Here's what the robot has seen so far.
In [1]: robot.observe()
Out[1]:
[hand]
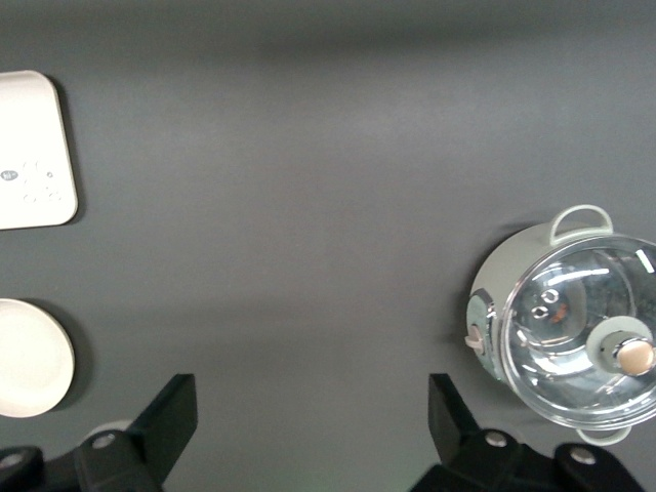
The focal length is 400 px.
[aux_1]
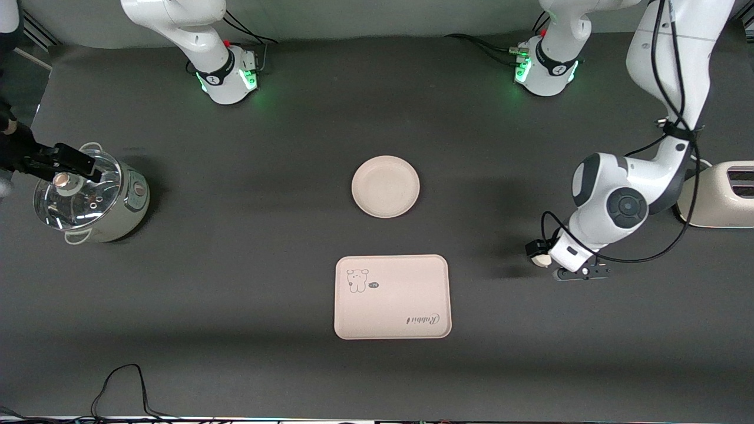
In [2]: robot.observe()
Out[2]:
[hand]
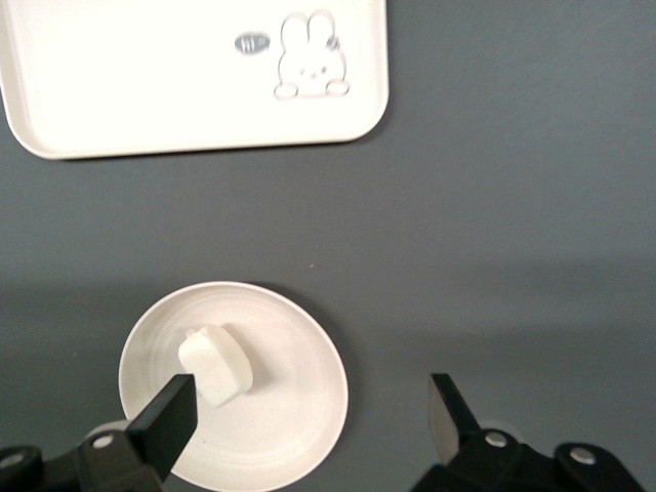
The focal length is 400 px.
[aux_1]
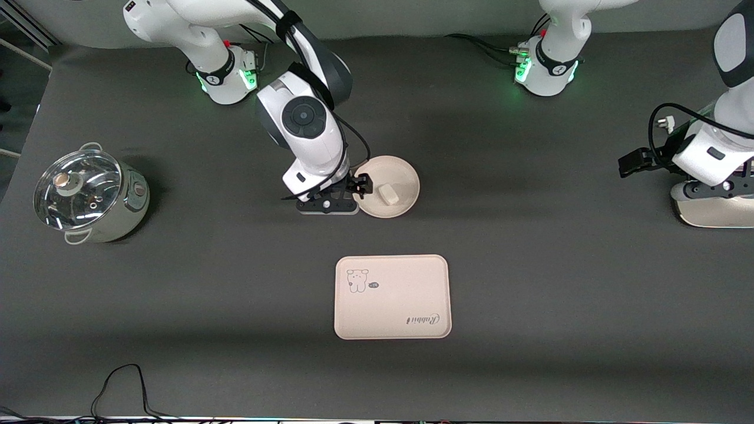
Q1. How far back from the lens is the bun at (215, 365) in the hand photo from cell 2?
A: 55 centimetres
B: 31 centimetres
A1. B

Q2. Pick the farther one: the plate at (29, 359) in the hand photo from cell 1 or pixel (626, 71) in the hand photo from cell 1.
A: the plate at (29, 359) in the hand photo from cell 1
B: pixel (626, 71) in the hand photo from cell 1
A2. A

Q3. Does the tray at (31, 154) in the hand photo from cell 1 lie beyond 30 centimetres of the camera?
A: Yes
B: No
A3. A

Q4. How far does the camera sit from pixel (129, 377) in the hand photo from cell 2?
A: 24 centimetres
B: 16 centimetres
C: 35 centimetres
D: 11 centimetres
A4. C

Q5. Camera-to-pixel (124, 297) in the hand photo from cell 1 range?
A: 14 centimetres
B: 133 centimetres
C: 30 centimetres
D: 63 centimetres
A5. D

